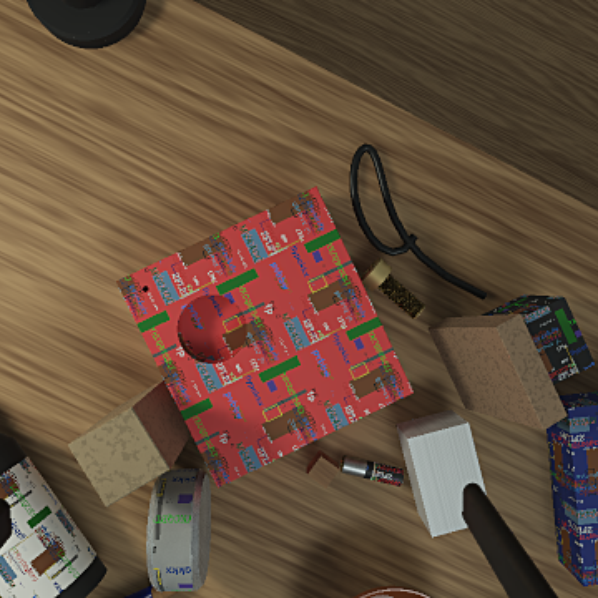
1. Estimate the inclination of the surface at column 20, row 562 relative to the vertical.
74 deg
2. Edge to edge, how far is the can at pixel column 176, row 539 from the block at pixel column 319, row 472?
78 mm
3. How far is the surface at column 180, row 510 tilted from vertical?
52 deg
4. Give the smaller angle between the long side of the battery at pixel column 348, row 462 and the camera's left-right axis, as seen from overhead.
14 deg
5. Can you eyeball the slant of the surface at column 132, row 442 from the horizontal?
0 deg
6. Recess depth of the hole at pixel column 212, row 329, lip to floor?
20 mm
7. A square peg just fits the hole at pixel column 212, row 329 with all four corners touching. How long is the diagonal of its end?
50 mm
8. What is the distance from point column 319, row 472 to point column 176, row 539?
123 mm
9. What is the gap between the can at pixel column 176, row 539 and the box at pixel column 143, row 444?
12 mm
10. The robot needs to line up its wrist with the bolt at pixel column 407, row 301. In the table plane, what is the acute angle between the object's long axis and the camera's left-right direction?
41 deg
